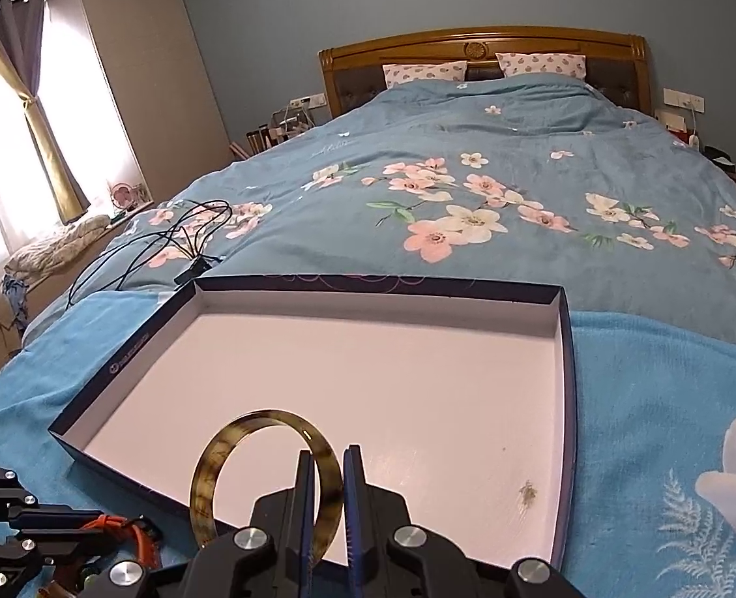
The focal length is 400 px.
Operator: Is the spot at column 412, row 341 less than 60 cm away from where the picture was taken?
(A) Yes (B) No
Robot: A
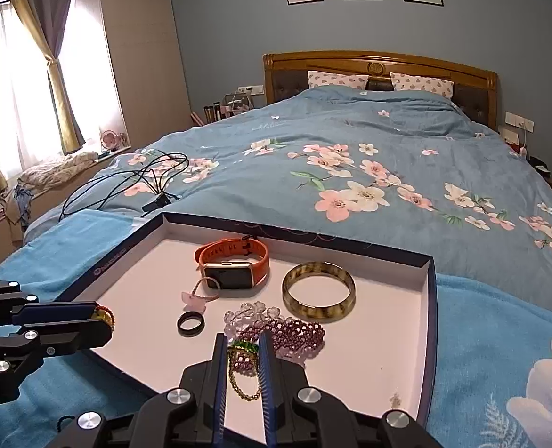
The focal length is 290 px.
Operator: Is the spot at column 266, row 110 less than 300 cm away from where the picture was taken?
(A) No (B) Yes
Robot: B
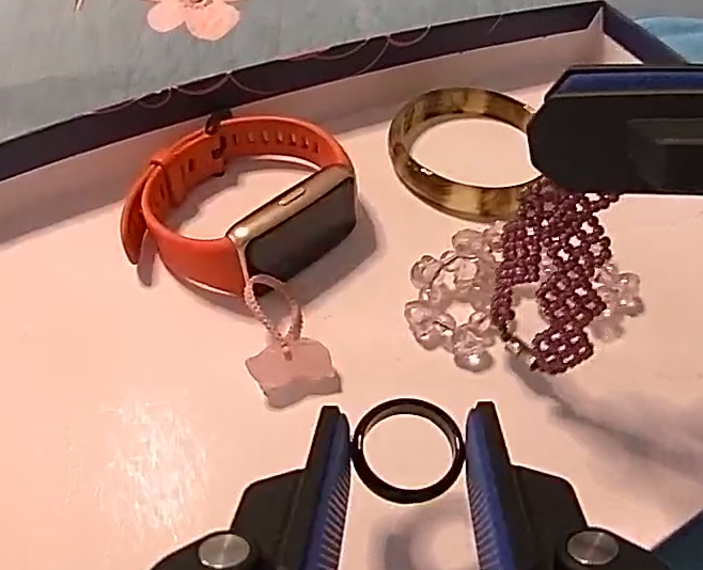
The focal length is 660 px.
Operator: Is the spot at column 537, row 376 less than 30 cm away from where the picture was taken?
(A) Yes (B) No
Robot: A
